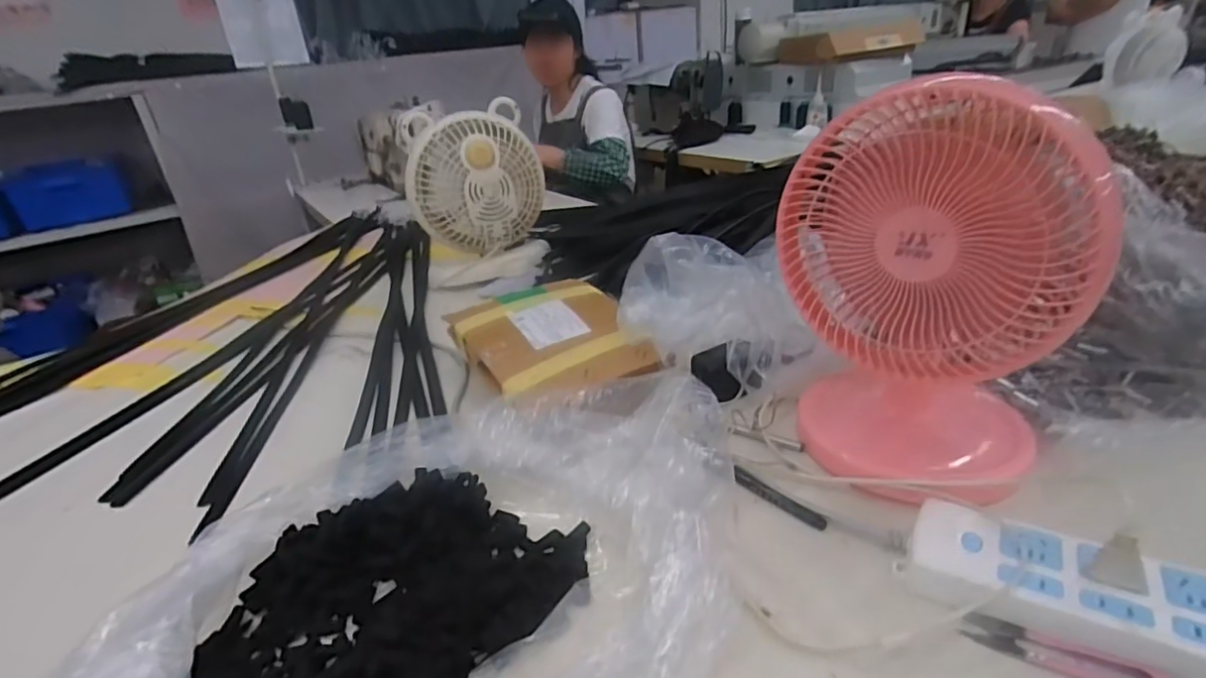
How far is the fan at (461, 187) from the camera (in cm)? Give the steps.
Opposite edges: (492, 100), (492, 257)
Actual size ≈ 25.4 cm
Apparent size = 257 - 100 = 157 px
Focal length ≈ 590 px
Depth = focal length × actual size / apparent size = 590 × 25.4 / 157 = 95.5 cm
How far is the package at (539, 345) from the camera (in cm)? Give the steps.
Opposite edges: (445, 316), (660, 363)
Actual size ≈ 25.1 cm
Apparent size = √((660 - 445)² + (363 - 316)²) = 220 px
Depth = focal length × actual size / apparent size = 590 × 25.1 / 220 = 67.3 cm
